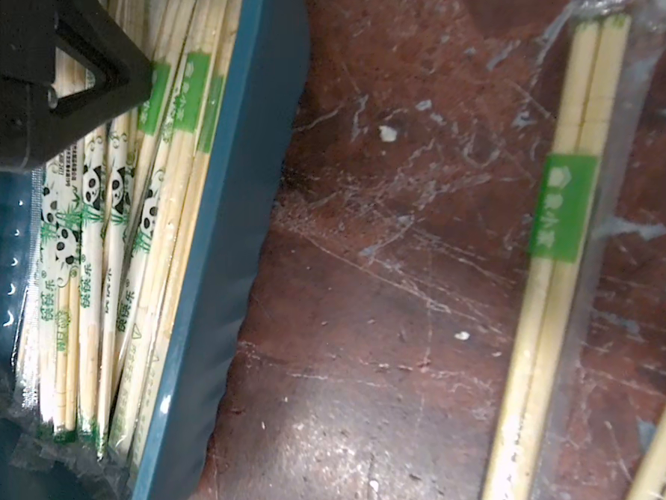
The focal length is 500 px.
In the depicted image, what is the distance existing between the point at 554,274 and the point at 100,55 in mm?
159

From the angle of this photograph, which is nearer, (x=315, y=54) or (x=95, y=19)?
(x=95, y=19)

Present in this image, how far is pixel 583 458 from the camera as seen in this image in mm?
168

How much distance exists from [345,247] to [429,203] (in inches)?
1.17

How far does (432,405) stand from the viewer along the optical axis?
0.179 metres

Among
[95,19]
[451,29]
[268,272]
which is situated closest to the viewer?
[95,19]

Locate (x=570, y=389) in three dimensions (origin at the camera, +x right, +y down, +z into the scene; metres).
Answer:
(0.063, 0.037, 0.166)

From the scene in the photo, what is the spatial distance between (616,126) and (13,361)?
0.869 feet

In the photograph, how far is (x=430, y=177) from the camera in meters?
0.176

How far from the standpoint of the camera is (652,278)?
0.531 ft

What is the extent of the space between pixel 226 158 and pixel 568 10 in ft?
0.340

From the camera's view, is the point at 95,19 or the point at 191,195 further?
the point at 191,195

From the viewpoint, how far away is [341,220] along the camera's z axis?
185mm

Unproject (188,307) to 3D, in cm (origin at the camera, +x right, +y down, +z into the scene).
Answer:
(-3.9, 1.4, 13.2)

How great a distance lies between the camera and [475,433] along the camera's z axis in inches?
6.90

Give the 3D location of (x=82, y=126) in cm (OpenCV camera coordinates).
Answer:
(-8.2, -3.9, 15.2)

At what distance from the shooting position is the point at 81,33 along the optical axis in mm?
155

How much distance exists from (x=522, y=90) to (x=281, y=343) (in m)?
0.107

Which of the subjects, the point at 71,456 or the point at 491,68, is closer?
the point at 491,68

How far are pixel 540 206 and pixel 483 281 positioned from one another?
0.025 metres

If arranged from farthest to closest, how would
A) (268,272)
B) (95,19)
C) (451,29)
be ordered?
(268,272), (451,29), (95,19)

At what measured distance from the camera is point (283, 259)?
19.3cm

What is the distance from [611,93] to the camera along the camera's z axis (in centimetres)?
15.8
